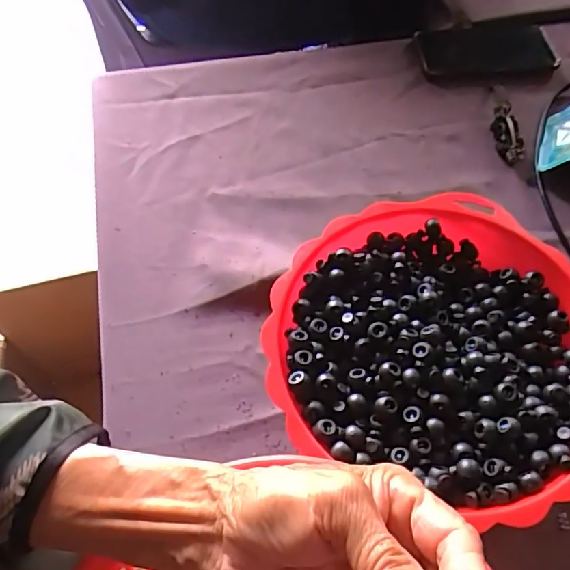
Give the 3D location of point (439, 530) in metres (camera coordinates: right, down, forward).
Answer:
(0.057, 0.091, 0.187)

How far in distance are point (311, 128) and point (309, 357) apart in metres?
0.31

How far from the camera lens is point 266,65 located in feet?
2.06

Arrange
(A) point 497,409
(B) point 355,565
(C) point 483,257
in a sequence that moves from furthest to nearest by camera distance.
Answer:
(C) point 483,257 > (A) point 497,409 > (B) point 355,565

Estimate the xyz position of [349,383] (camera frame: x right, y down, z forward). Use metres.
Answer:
(0.048, 0.071, 0.372)

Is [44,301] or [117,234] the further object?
[44,301]

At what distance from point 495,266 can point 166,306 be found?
28.4cm

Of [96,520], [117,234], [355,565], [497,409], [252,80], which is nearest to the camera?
[355,565]

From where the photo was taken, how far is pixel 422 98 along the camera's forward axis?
59.8 cm

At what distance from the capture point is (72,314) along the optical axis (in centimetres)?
73.7

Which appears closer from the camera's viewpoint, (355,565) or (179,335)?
(355,565)

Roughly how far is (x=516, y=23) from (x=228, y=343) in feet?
1.82

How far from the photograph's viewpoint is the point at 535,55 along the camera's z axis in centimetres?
62.1

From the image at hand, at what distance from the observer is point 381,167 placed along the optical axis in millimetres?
546

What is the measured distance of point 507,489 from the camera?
1.047 feet

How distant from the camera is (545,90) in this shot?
23.77 inches

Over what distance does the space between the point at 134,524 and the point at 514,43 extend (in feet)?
2.23

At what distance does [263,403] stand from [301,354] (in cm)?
7.6

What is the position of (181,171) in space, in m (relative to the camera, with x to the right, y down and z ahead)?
(-0.106, -0.117, 0.556)

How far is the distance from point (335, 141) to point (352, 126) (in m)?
0.03

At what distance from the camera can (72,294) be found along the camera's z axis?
0.74 m

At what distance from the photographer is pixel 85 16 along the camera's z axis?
7.285 ft

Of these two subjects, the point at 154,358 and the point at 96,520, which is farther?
the point at 154,358
